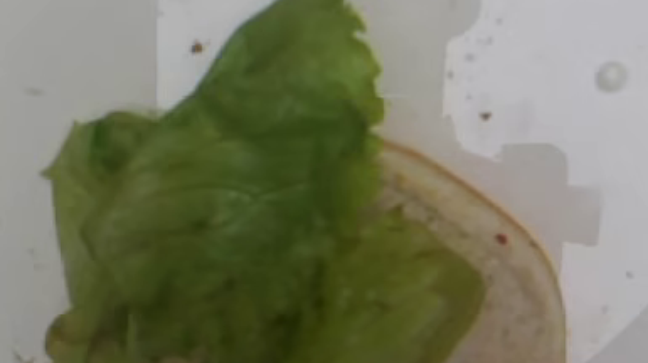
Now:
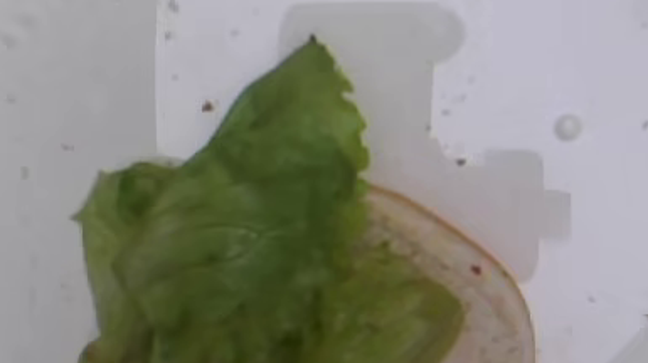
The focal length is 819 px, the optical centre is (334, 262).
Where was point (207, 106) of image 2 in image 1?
[197, 47]
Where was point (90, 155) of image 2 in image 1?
[61, 103]
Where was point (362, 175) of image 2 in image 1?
[375, 130]
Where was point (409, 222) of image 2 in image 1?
[426, 185]
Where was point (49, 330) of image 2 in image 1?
[16, 302]
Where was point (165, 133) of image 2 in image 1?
[147, 79]
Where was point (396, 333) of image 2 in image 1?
[409, 312]
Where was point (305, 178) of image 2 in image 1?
[307, 131]
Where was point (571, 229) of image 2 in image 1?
[609, 197]
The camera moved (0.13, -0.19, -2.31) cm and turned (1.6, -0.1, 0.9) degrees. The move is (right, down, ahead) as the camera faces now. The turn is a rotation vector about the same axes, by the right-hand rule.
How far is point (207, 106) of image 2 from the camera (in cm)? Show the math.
Match in image 1: (197, 47)
Lens distortion: small
With the camera's turn undone = (197, 47) rotated by (-1.6, 0.1, -0.9) degrees = (196, 73)
Disparity in y = 73 - 106 = -33 px
Pixels from centre = 73 - 262 = -189 px
Depth = (focal length · move down - pixels from centre · move ahead) / disparity = (819 · (-0.19) - (-189) · (-2.31)) / (-33) = (-155.61 - 436.59) / (-33) = -592.2 / (-33) = 17.9 cm
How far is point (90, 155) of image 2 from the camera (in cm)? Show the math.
Match in image 1: (61, 103)
Lens distortion: small
With the camera's turn undone = (61, 103) rotated by (-1.6, 0.1, -0.9) degrees = (62, 131)
Disparity in x = 62 - 90 = -28 px
Pixels from centre = 62 - 334 = -272 px
Depth = (focal length · move right - pixels from centre · move ahead) / disparity = (819 · 0.13 - (-272) · (-2.31)) / (-28) = (106.47 - 628.32) / (-28) = -521.85 / (-28) = 18.6 cm
